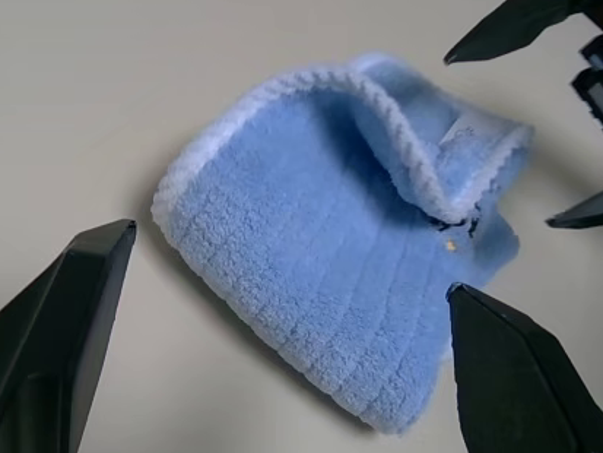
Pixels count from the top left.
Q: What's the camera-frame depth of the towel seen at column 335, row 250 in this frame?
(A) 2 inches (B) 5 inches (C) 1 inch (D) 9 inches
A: D
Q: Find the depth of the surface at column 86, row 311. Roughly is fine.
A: 3 inches.
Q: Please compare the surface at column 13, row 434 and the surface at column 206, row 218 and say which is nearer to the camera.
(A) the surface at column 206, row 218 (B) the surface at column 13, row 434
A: B
